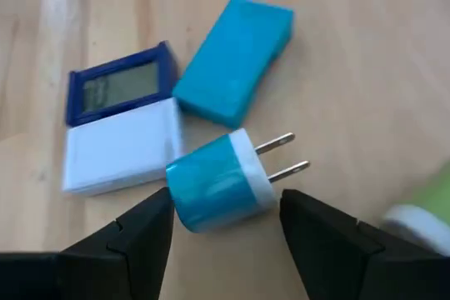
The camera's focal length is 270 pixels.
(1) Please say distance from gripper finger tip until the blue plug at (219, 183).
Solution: Approximately 1.6 cm.
